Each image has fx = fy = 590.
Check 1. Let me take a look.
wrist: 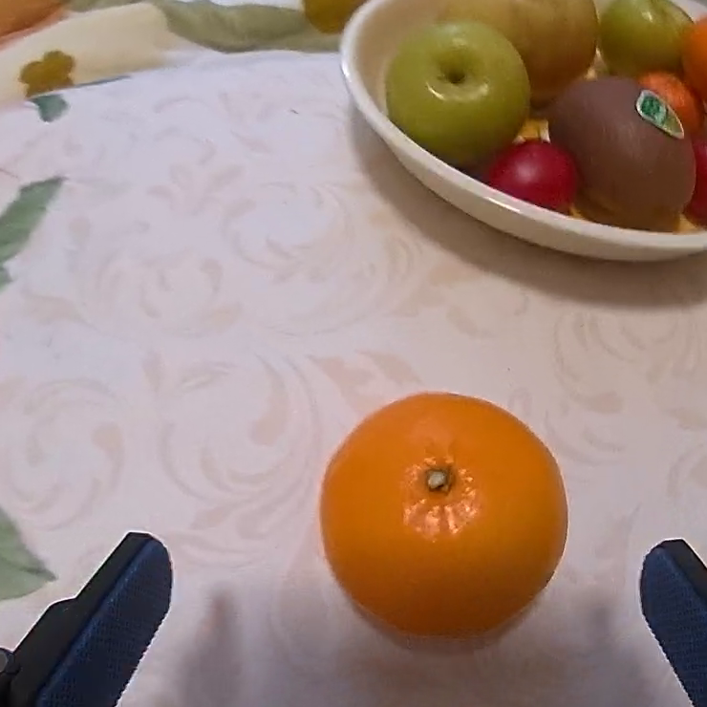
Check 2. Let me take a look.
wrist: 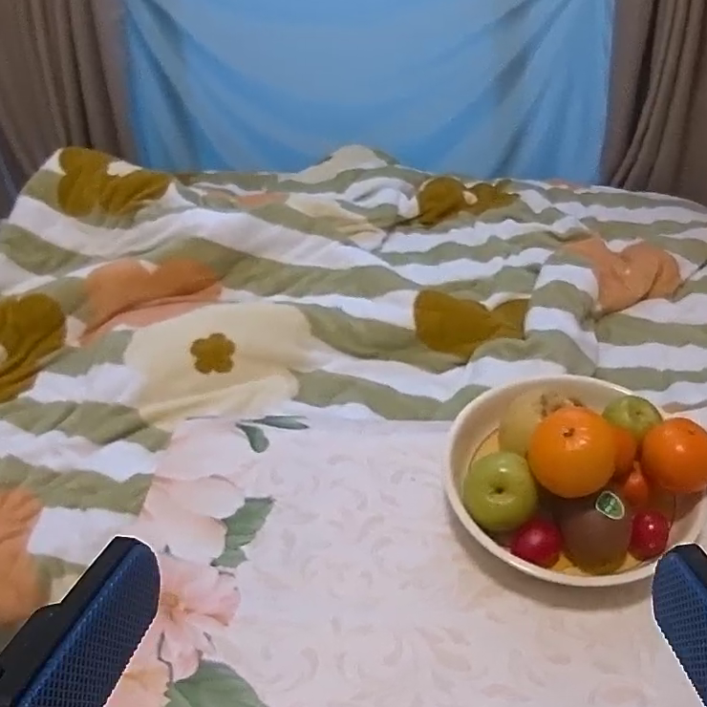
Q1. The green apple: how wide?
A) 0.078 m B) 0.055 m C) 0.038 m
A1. B)

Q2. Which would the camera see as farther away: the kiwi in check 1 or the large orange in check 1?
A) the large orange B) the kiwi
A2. B)

